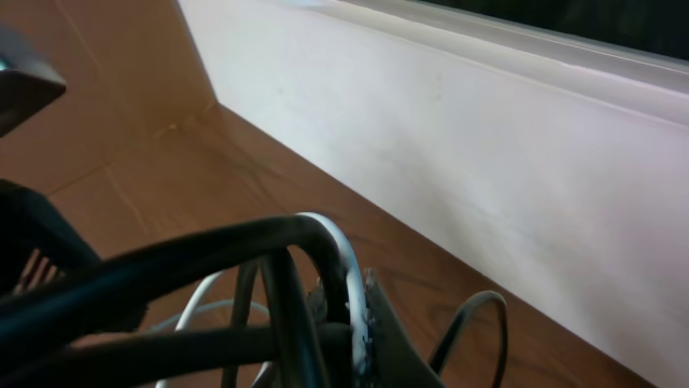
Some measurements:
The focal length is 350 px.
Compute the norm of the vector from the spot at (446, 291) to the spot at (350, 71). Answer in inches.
15.1 inches.
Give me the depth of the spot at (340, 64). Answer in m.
0.536 metres.
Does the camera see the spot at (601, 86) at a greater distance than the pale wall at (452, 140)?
No.
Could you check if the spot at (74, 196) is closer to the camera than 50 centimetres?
No.
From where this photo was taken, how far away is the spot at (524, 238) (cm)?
47.3 centimetres.
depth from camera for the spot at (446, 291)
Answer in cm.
57.4 centimetres.
